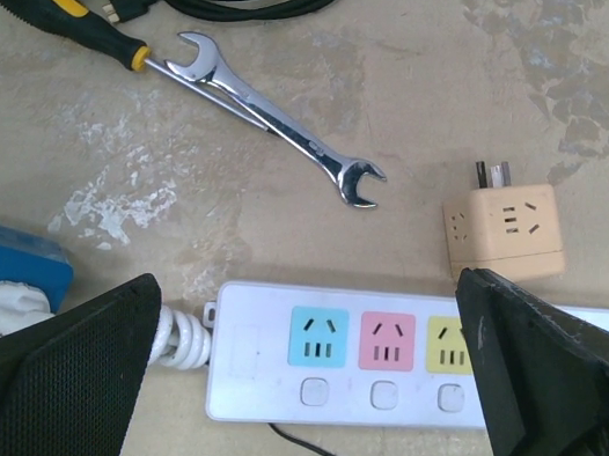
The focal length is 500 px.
If an object at the centre and the beige adapter were listed from right to left, would the beige adapter be listed before or after the centre object?
[1] before
[2] after
1

If I draw an arrow from the gripper to the beige adapter, does it point right or left?
[1] right
[2] left
1

